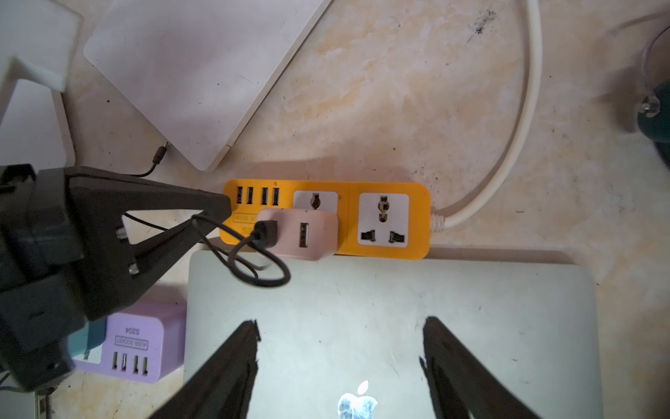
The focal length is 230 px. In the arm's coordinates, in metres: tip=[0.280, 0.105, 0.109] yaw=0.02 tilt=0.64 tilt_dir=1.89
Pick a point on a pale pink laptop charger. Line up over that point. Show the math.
Pale pink laptop charger: at (301, 233)
Going straight down, the gripper lands at: (362, 296)
Gap right in the picture ≈ -0.025 m
Gap up in the picture ≈ 0.041 m
Picture right, in the arm's axes = (cos(yaw), sin(yaw)) = (cos(0.02), sin(0.02)) = (1.000, 0.020)
Picture up, in the arm's axes = (-sin(yaw), cos(yaw)) = (-0.020, 1.000)
Move = gap right × picture right + gap up × picture up = -0.025 × (1.000, 0.020) + 0.041 × (-0.020, 1.000) = (-0.026, 0.041) m
New position = tip + move = (0.280, 0.105) + (-0.026, 0.041) = (0.254, 0.146) m
Length of the move = √((-0.026)² + 0.041²) = 0.049 m
Lined up to begin with (within 0.02 m)? 0.049 ≥ 0.02, so no
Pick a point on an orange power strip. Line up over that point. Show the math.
Orange power strip: at (419, 217)
Going straight down, the gripper lands at: (362, 296)
Gap right in the picture ≈ 0.040 m
Gap up in the picture ≈ 0.052 m
Picture right, in the arm's axes = (cos(yaw), sin(yaw)) = (cos(0.02), sin(0.02)) = (1.000, 0.020)
Picture up, in the arm's axes = (-sin(yaw), cos(yaw)) = (-0.020, 1.000)
Move = gap right × picture right + gap up × picture up = 0.040 × (1.000, 0.020) + 0.052 × (-0.020, 1.000) = (0.039, 0.053) m
New position = tip + move = (0.280, 0.105) + (0.039, 0.053) = (0.319, 0.158) m
Length of the move = √(0.039² + 0.053²) = 0.066 m
Lined up to begin with (within 0.02 m)? 0.066 ≥ 0.02, so no
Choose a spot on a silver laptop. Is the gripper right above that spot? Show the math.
Silver laptop: at (399, 290)
Going straight down, the gripper lands at: (362, 296)
Gap right in the picture ≈ 0.026 m
Gap up in the picture ≈ 0.004 m
Picture right, in the arm's axes = (cos(yaw), sin(yaw)) = (cos(0.02), sin(0.02)) = (1.000, 0.020)
Picture up, in the arm's axes = (-sin(yaw), cos(yaw)) = (-0.020, 1.000)
Move = gap right × picture right + gap up × picture up = 0.026 × (1.000, 0.020) + 0.004 × (-0.020, 1.000) = (0.026, 0.005) m
New position = tip + move = (0.280, 0.105) + (0.026, 0.005) = (0.306, 0.110) m
Length of the move = √(0.026² + 0.005²) = 0.026 m
Lined up (within 0.02 m)? 0.026 ≥ 0.02, so no
